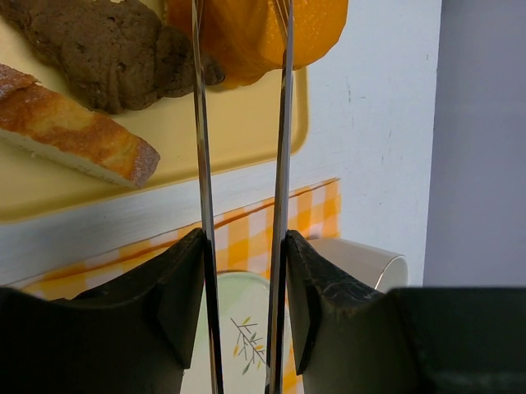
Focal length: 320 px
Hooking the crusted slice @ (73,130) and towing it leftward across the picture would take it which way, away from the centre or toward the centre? Away from the centre
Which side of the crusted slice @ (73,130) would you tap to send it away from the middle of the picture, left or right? Right
